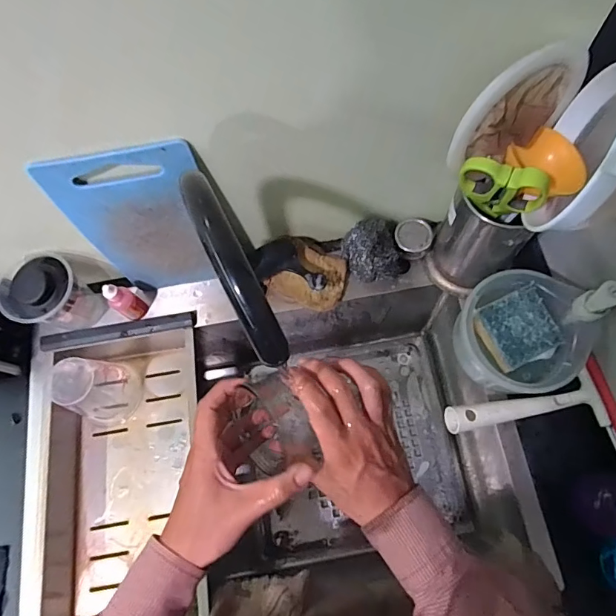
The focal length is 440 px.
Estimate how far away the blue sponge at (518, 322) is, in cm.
51.0
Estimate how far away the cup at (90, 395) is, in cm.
57.9
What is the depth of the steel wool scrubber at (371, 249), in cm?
57.9
